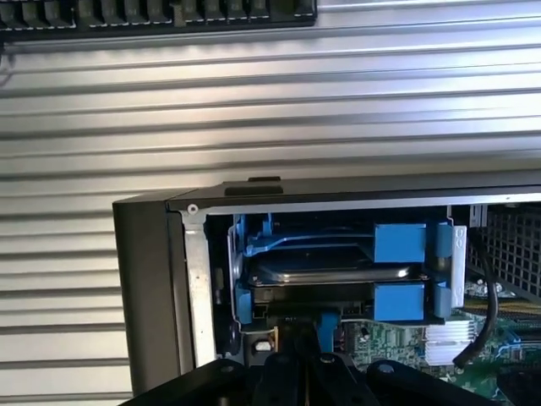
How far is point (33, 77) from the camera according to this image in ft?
1.056

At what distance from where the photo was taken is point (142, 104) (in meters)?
0.325

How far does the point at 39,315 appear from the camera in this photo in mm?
356

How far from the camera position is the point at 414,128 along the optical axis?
0.323 meters

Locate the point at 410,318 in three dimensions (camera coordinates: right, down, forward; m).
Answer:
(0.076, 0.060, 0.179)

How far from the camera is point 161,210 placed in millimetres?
159

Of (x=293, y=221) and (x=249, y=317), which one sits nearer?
(x=249, y=317)

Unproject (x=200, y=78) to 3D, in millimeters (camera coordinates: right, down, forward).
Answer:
(-67, -125, 322)

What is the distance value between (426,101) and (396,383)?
0.298 m

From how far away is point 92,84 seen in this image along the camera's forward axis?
12.71 inches

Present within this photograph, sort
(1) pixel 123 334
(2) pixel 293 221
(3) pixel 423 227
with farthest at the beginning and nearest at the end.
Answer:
(1) pixel 123 334 → (2) pixel 293 221 → (3) pixel 423 227

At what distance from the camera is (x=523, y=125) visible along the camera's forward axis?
0.321 metres

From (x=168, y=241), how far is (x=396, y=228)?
11.5 cm

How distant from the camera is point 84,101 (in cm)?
32.5

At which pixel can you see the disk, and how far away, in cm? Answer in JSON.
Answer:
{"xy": [333, 272], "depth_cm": 18.5}

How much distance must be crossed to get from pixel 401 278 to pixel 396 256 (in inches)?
0.60

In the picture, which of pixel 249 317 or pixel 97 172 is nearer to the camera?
pixel 249 317

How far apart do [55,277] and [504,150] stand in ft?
1.567
